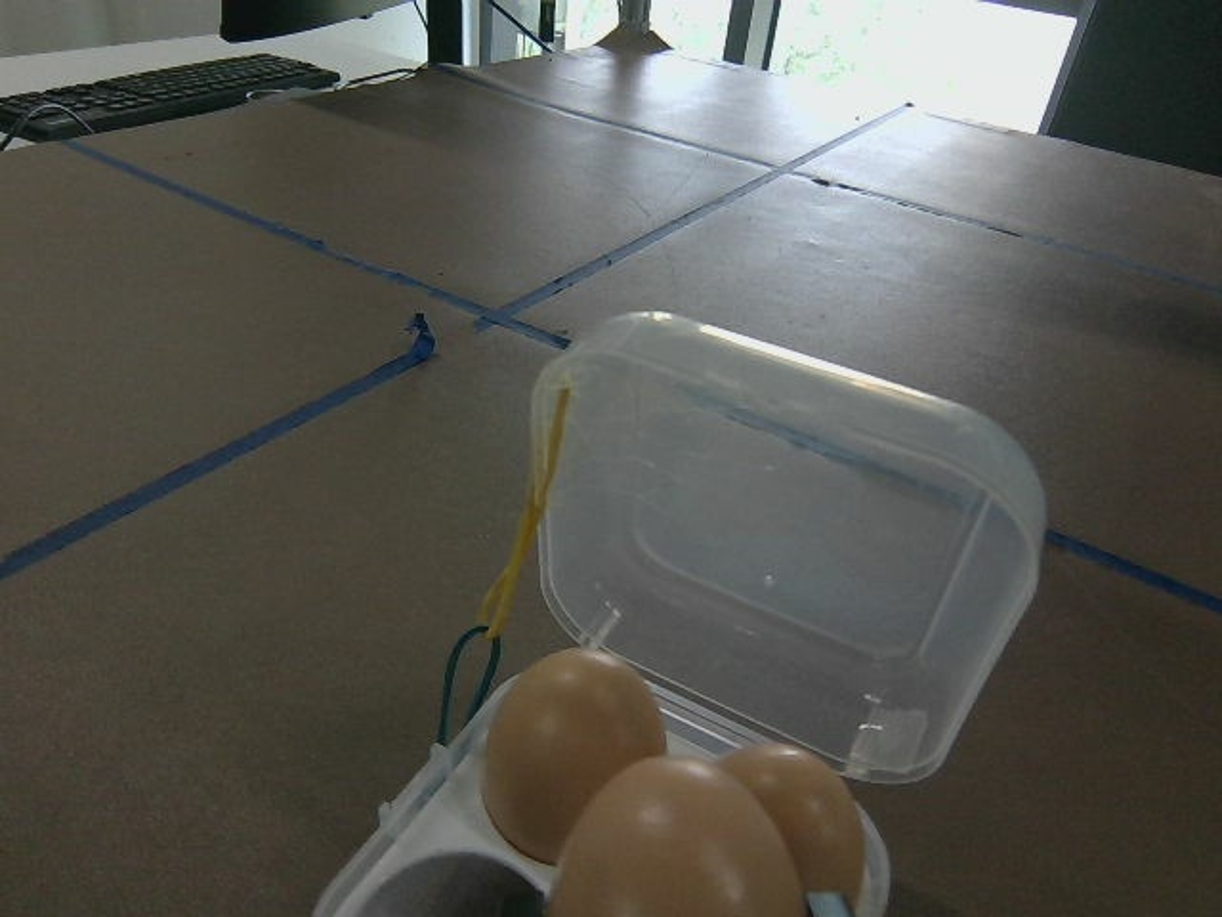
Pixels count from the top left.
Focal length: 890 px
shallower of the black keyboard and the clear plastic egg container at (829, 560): clear plastic egg container
